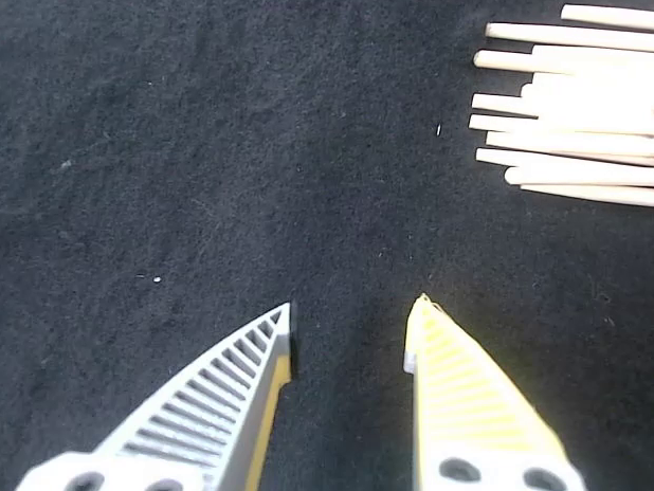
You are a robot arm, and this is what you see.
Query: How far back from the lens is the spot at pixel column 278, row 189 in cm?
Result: 17.4 centimetres
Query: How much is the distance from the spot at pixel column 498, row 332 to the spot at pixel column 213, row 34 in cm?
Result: 15.7 centimetres
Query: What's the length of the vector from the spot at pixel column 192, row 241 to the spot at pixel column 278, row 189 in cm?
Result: 3.6 centimetres
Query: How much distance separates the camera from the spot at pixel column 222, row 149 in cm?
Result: 18.0 centimetres
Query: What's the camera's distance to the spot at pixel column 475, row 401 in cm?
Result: 9.3 centimetres
